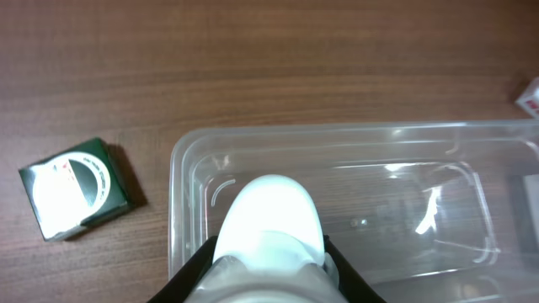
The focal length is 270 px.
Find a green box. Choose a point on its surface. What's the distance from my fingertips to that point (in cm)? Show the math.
Where the fingertips would meet: pixel (267, 248), depth ≈ 9.5 cm
Green box: pixel (73, 184), depth ≈ 21.5 cm
Ahead = object depth - fingertip depth = 21.5 - 9.5 = 12.0 cm
Right of the fingertips ≈ -15.5 cm
Down from the fingertips ≈ -0.8 cm
Total distance = √(ahead² + right² + down²) = √(12.0² + (-15.5)² + (-0.8)²) = 19.6 cm
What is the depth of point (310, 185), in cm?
27.0
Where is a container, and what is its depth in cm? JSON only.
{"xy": [419, 186], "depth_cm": 28.8}
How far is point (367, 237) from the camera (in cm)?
26.4
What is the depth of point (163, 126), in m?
0.266
